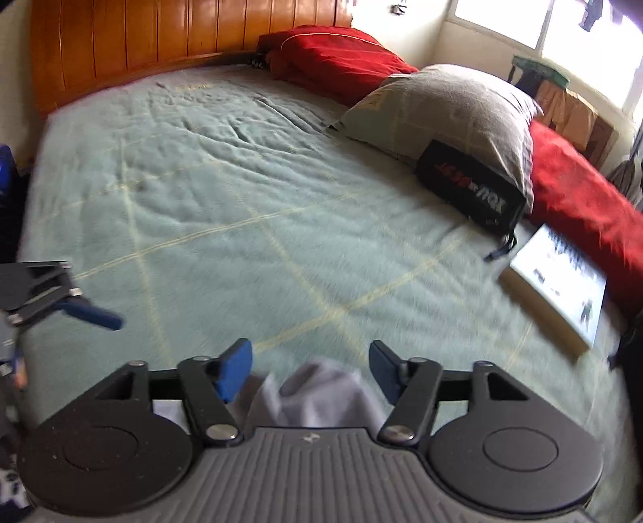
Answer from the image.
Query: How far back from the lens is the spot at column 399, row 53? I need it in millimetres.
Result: 1664 millimeters
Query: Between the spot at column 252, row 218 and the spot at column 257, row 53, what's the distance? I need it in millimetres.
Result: 1043 millimeters
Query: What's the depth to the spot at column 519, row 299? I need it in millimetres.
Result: 341 millimeters
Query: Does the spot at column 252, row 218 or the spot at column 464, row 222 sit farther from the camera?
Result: the spot at column 464, row 222
